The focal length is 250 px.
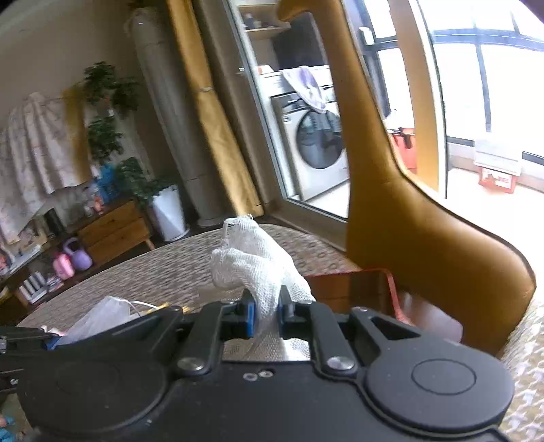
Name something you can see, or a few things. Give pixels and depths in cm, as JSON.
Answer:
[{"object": "bunched gauze cloth", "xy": [255, 262], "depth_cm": 13.6}, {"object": "box", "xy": [350, 289], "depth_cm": 35.8}, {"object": "yellow chair", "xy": [408, 218], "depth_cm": 56.9}]

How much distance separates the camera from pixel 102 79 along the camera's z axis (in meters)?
1.21

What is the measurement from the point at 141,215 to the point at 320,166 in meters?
1.40

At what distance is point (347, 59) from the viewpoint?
0.52m

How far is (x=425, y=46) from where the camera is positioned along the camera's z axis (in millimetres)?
480

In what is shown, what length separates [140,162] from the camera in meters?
1.70

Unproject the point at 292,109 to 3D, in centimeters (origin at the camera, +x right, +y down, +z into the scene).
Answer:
(17.4, -84.7, 161.4)

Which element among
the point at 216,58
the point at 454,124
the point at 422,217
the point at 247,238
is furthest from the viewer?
the point at 454,124

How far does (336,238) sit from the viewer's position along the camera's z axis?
52.42 inches

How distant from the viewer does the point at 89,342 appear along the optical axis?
56 millimetres

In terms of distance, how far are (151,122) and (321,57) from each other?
1.45m

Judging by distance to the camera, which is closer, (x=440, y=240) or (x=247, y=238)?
(x=247, y=238)

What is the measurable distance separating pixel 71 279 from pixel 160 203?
0.96 metres

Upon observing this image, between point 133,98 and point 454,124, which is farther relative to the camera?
point 454,124

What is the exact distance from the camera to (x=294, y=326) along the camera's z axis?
0.09 m

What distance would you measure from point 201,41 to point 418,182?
5.002 feet

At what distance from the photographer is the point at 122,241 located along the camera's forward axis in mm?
1656

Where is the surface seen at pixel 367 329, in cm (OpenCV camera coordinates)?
(3.2, 3.1, 7.1)
